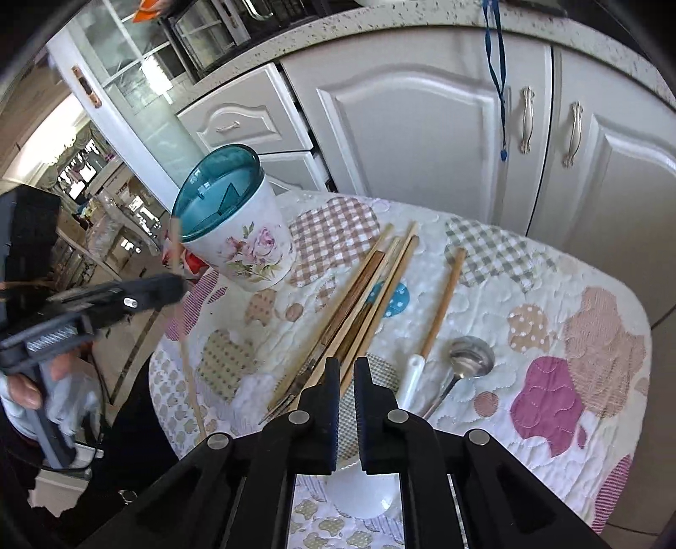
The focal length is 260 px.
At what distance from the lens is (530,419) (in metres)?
0.153

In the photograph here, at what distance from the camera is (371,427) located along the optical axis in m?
0.078

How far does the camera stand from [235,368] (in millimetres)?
261

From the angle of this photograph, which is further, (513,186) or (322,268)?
(513,186)

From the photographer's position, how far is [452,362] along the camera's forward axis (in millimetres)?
202

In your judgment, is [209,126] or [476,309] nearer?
[476,309]

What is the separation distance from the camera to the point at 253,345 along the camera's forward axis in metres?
0.269

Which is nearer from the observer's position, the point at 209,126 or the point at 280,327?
the point at 280,327

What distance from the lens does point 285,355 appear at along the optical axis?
25.2 cm

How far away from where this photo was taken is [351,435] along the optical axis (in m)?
0.195

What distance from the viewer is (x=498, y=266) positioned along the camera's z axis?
22.7 cm

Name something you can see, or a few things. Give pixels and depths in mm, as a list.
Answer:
- white-handled wooden utensil (440, 308): 227 mm
- metal ladle (469, 359): 197 mm

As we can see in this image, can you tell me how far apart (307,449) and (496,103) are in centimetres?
42.1

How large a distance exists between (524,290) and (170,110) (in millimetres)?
973

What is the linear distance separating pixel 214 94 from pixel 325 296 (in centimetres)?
57.8

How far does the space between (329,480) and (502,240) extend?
0.290 meters

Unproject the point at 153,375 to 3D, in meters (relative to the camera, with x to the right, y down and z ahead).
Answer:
(-0.274, 0.110, 0.297)

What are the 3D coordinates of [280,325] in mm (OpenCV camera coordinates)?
(-64, 27, 272)
